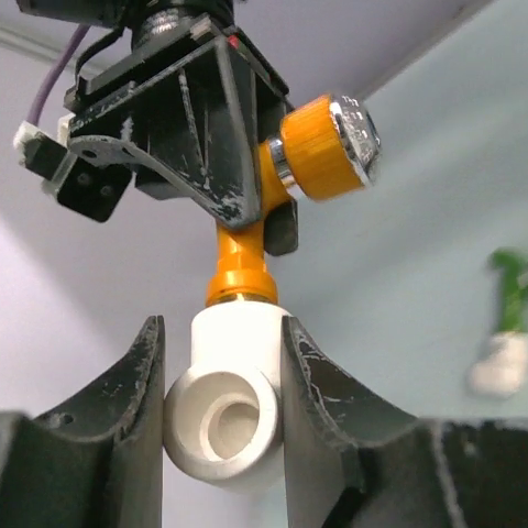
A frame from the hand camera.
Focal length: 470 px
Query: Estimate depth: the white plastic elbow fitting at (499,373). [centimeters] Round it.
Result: About 46 centimeters.
